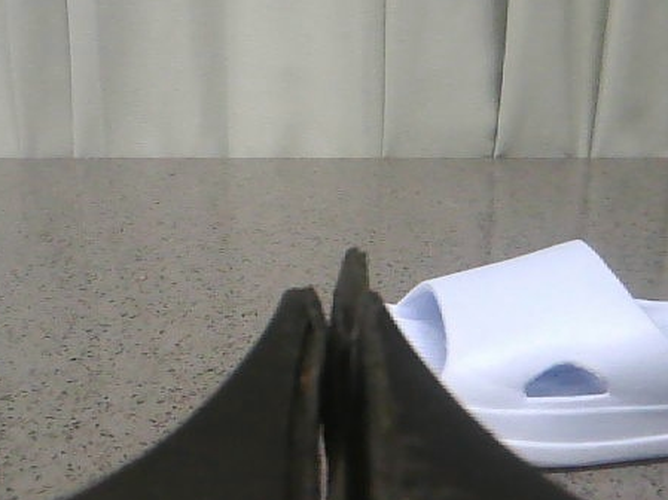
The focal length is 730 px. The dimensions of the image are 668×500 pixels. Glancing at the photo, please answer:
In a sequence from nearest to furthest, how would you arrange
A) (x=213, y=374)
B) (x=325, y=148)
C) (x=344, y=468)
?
(x=344, y=468) → (x=213, y=374) → (x=325, y=148)

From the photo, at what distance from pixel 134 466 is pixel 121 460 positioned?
0.239m

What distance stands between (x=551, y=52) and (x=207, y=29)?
1.127 ft

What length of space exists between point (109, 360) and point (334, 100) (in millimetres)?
437

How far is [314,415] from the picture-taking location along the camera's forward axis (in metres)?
0.093

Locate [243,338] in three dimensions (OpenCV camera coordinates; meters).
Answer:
(-0.047, 0.045, 0.384)

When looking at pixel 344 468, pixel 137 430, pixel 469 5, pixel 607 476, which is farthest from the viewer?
pixel 469 5

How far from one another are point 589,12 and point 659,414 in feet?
1.752

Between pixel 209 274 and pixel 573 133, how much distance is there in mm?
460

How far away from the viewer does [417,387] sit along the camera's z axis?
0.299ft

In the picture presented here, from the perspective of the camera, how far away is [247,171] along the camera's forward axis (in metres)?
0.705

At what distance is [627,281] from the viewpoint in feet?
1.494

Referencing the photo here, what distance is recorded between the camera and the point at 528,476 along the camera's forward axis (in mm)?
72

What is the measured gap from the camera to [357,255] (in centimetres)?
14.1

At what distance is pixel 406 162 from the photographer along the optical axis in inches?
29.37

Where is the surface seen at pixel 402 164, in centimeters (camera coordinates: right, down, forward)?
(7.0, -8.7, 73.9)

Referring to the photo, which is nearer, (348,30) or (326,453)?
(326,453)

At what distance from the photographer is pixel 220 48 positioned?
712mm

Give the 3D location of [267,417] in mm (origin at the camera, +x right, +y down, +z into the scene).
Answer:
(-7, 18, 80)

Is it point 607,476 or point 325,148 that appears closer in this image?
point 607,476

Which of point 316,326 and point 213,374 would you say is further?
point 213,374

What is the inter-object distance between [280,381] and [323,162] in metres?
0.663

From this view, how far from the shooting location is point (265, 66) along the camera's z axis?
0.719m
